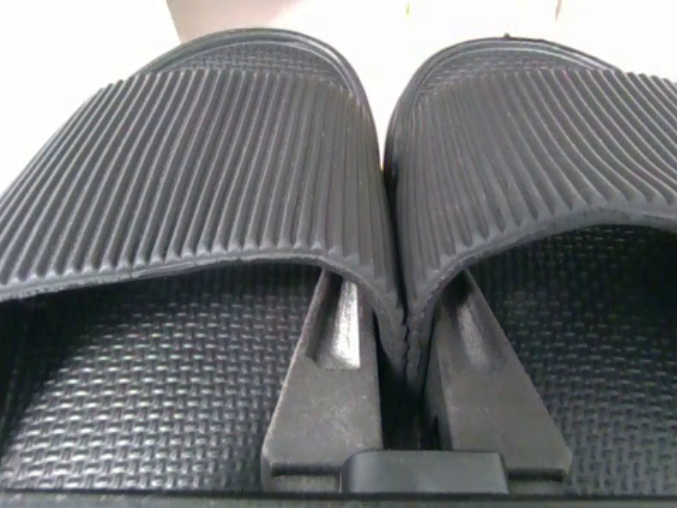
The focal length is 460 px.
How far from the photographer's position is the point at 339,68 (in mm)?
147

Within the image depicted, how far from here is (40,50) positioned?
16.00 inches

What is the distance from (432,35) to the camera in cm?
42.5

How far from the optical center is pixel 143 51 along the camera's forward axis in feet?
1.202

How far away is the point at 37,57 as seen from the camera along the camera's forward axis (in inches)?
16.34

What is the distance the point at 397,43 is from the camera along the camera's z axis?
42.2 cm

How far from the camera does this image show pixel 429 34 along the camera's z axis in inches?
16.75

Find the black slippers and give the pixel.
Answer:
[247, 168]
